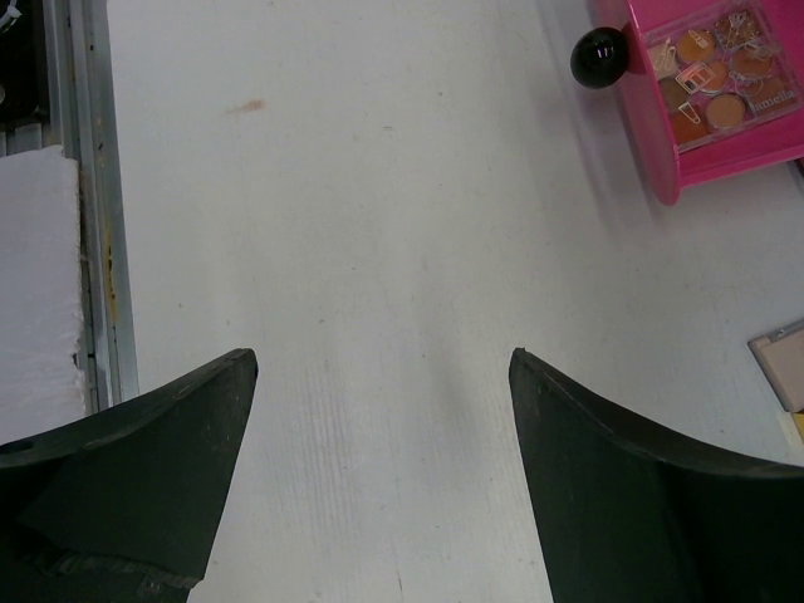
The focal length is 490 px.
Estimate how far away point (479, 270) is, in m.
0.325
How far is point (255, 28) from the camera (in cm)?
37.4
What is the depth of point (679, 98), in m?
0.267
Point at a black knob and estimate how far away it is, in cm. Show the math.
Position in the image: (598, 62)
Opposite edges: (572, 58), (627, 58)
Apparent span = 627 − 572 = 55 px
Real span ≈ 2.8 cm
Distance from the camera = focal length × real span / apparent span = 490 × 2.8 / 55 = 24.9 cm
